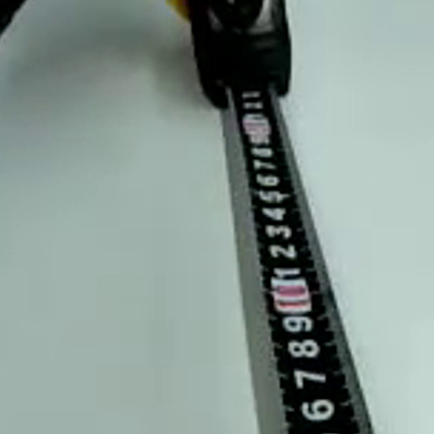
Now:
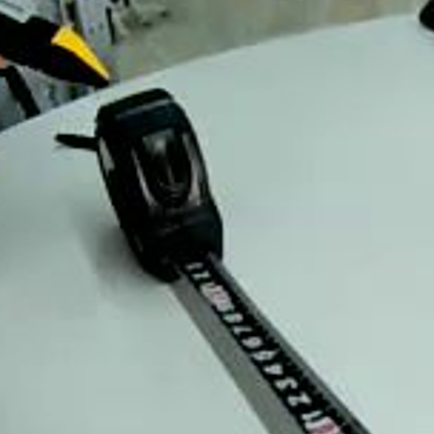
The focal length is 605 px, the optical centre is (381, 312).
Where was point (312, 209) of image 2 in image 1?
[406, 70]
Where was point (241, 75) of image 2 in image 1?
out of view
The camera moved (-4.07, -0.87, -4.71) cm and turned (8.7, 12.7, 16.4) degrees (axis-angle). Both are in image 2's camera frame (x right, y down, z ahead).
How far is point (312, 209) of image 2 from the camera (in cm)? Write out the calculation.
Same point in image 1: (406, 70)
Lens distortion: too large to triangulate
Depth ≈ 34.2 cm
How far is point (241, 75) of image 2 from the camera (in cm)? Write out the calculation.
Same point in image 1: out of view, so can't triangulate
Depth ≈ 53.6 cm
